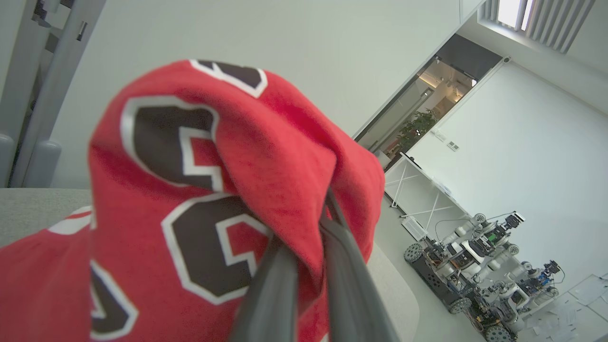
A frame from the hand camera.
the surface at 512,73 camera range - 9.7 ft
the surface at 443,177 compared to the surface at 488,281, nearer - the surface at 488,281
the surface at 309,39 depth - 2.1 ft
the surface at 553,308 → the surface at 512,73 length - 9.3 ft
